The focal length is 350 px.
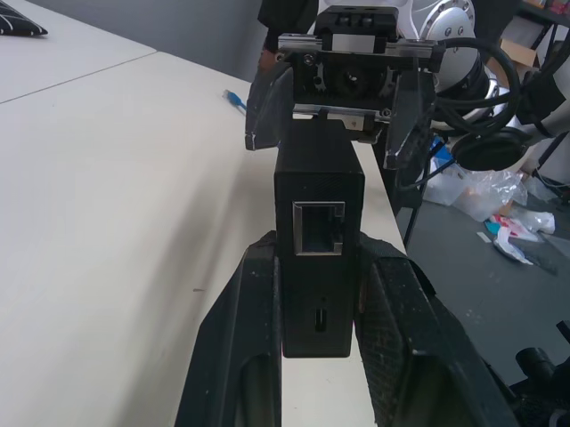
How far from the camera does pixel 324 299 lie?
0.284 feet

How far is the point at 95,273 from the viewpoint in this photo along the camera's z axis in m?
0.19

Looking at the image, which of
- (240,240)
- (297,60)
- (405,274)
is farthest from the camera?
(240,240)

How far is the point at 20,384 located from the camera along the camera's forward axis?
0.13m

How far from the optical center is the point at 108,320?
167mm

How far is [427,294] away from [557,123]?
0.29 meters

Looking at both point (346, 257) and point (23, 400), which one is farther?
point (23, 400)

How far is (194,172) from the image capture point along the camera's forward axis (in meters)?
0.30

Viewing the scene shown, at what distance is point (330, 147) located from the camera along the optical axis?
3.65 inches

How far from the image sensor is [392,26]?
15.9 cm

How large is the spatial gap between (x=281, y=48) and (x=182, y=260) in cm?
13.4

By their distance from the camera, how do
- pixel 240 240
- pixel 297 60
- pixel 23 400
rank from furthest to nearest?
1. pixel 240 240
2. pixel 297 60
3. pixel 23 400

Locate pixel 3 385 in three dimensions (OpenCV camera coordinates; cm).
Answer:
(-10.8, 6.6, 13.2)

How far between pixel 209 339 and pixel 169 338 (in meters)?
0.12

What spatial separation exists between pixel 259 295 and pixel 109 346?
4.94 inches

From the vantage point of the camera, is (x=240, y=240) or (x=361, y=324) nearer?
(x=361, y=324)

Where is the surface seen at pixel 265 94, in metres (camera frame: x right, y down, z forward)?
(-0.008, -0.047, 0.137)

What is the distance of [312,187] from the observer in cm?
7.8

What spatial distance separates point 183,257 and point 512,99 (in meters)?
0.27

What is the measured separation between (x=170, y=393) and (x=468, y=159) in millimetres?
289

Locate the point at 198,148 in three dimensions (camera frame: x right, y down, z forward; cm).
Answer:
(-8.4, -6.5, 34.0)

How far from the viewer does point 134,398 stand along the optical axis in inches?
5.67

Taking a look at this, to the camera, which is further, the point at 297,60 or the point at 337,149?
the point at 297,60
